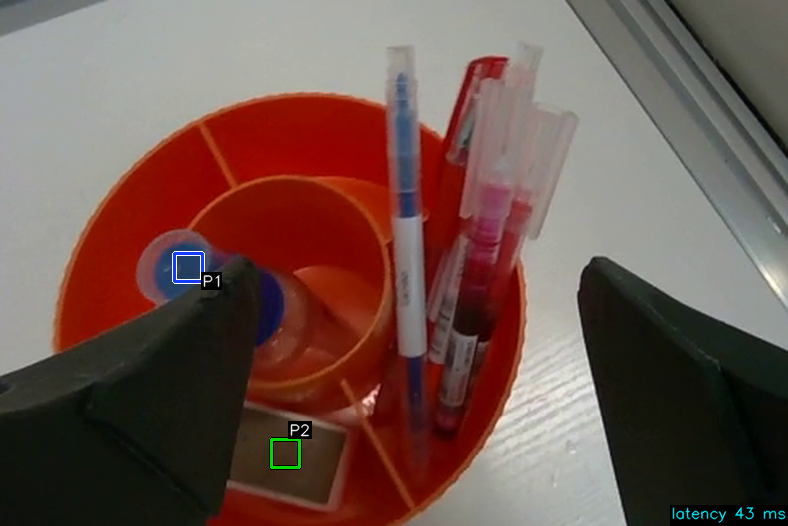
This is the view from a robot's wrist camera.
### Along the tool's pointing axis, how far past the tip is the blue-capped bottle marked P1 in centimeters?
0.8 centimetres

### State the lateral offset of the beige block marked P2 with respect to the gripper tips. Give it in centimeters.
4.6 centimetres left

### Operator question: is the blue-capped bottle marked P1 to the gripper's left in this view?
yes

